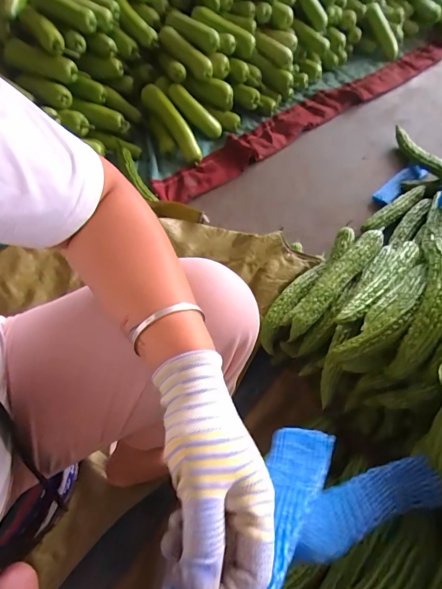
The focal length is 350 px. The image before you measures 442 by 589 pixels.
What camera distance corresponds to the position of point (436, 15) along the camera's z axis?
1.402 m

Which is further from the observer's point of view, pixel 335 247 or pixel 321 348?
pixel 335 247

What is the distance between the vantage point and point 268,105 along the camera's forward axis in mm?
1152

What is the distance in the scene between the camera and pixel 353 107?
123.5 centimetres

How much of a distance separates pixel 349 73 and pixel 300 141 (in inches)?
20.50

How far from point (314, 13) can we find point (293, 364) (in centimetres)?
122.4

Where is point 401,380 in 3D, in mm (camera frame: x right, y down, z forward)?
(274, 130, 535)

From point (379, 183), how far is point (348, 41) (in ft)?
2.652

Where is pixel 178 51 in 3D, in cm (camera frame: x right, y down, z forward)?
(-12.7, -72.5, 104.9)

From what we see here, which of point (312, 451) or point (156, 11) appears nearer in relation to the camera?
point (312, 451)

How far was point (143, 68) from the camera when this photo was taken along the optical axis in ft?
3.555

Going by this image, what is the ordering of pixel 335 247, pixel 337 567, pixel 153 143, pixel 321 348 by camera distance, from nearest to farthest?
pixel 337 567 → pixel 321 348 → pixel 335 247 → pixel 153 143

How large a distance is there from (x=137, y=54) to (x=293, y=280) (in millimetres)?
859

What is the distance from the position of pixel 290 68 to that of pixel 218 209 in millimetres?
617

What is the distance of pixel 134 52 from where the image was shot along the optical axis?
106.1 centimetres

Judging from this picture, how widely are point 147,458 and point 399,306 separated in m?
0.450

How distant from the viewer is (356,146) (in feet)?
3.624

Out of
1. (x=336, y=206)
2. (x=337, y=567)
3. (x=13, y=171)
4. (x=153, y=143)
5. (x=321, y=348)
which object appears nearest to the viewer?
(x=13, y=171)

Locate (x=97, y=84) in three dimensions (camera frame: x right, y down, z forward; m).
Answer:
(-0.356, -0.606, 1.018)

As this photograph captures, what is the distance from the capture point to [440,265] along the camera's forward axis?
0.529 m

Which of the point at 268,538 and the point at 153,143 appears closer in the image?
the point at 268,538

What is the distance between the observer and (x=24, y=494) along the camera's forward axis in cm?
44.1

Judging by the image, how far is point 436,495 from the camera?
43.2 cm
